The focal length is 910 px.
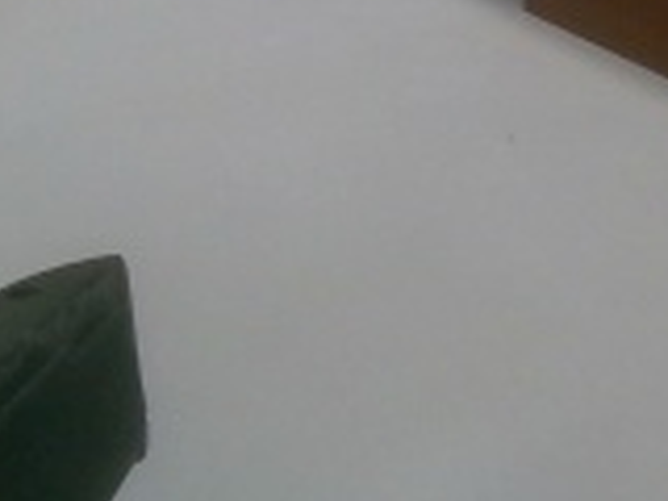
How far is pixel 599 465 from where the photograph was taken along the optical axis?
0.191 metres

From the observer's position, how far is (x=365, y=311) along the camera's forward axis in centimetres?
23.3

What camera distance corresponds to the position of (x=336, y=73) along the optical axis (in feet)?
1.141

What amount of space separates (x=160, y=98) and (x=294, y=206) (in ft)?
0.274

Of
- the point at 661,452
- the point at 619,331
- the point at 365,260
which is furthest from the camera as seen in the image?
the point at 365,260

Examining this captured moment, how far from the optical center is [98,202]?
27.1 centimetres

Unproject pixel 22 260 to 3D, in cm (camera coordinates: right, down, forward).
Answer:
(-7.9, 0.2, 24.6)

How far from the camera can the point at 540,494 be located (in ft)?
0.607

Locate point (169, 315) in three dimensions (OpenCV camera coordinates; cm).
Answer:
(-3.9, 1.6, 23.0)

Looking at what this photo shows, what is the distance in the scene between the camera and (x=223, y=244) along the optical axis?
0.839 feet

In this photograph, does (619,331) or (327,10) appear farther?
(327,10)

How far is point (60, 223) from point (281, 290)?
67 millimetres

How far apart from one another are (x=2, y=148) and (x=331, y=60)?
0.414ft

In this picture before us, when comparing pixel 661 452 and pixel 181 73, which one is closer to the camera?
pixel 661 452

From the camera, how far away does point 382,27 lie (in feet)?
1.278

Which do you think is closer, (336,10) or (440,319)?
(440,319)

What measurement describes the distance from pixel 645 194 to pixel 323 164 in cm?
10.4

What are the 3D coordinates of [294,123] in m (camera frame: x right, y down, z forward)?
(-0.013, -0.044, 0.315)

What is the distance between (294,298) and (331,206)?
0.147 ft

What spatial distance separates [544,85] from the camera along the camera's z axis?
34.8 centimetres

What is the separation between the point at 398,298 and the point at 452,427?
4.6cm

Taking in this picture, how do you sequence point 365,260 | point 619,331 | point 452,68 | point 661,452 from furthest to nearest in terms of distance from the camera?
point 452,68 > point 365,260 > point 619,331 > point 661,452

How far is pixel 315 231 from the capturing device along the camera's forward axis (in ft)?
0.855
